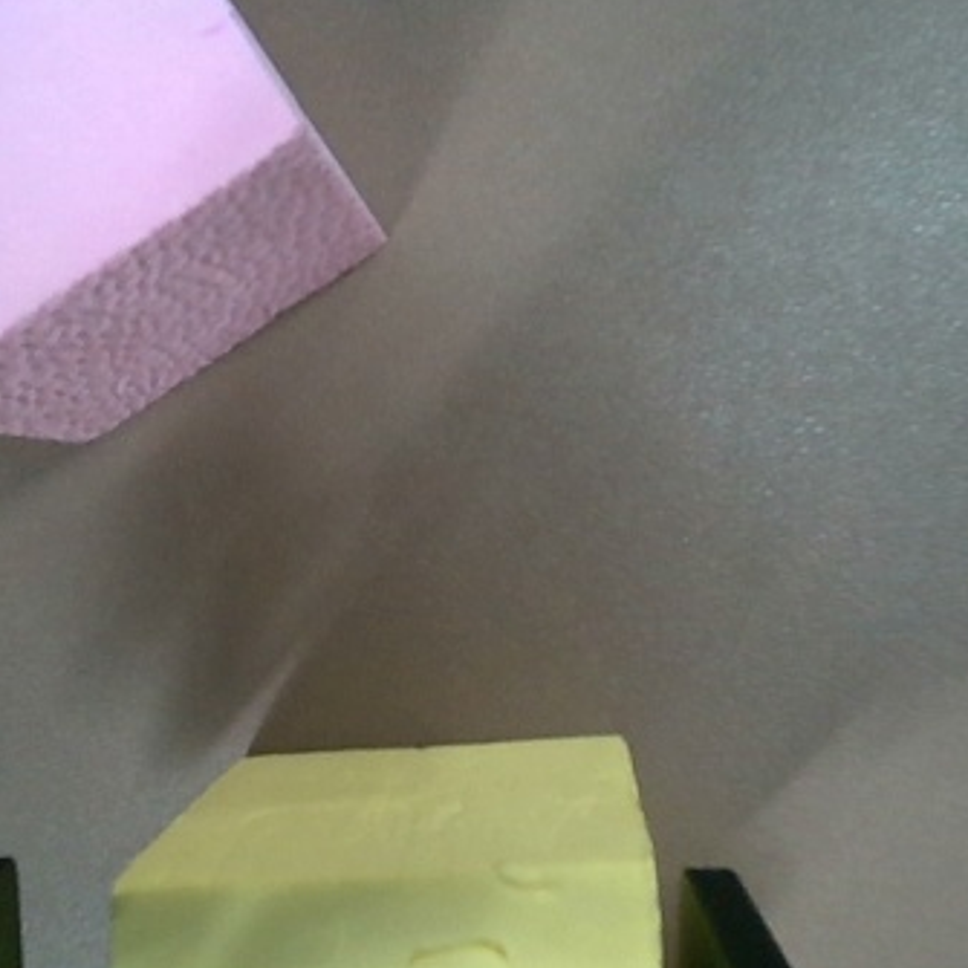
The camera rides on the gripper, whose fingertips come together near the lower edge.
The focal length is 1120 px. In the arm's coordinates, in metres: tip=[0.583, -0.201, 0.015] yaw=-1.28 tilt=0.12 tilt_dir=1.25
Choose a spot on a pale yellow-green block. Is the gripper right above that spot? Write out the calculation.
Pale yellow-green block: at (391, 954)
Going straight down, the gripper lands at: (352, 926)
Gap right in the image: about 0.011 m
Gap up in the image: about 0.012 m, after correcting for the viewing angle (in raw pixels, the point is below the landing spot)
Image right, in the arm's axes = (cos(yaw), sin(yaw)) = (cos(-1.28), sin(-1.28)) = (0.287, -0.958)
Image up, in the arm's axes = (-sin(yaw), cos(yaw)) = (0.958, 0.287)
Move = gap right * image right + gap up * image up = 0.011 * (0.287, -0.958) + 0.012 * (0.958, 0.287) = (0.015, -0.007) m
Target = tip + move = (0.583, -0.201) + (0.015, -0.007) = (0.598, -0.208) m
Length of the move = sqrt(0.015^2 + (-0.007)^2) = 0.017 m
Lined up (within 0.02 m)? 0.017 < 0.02, so yes
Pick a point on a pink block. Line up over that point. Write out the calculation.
Pink block: at (30, 174)
Going straight down, the gripper lands at: (352, 926)
Gap right in the image: about -0.027 m
Gap up in the image: about 0.100 m
Image right, in the arm's axes = (cos(yaw), sin(yaw)) = (cos(-1.28), sin(-1.28)) = (0.287, -0.958)
Image up, in the arm's axes = (-sin(yaw), cos(yaw)) = (0.958, 0.287)
Move = gap right * image right + gap up * image up = -0.027 * (0.287, -0.958) + 0.100 * (0.958, 0.287) = (0.088, 0.055) m
Target = tip + move = (0.583, -0.201) + (0.088, 0.055) = (0.671, -0.146) m
Length of the move = sqrt(0.088^2 + 0.055^2) = 0.104 m
Lined up before the move (within 0.02 m)? 0.104 >= 0.02, so no
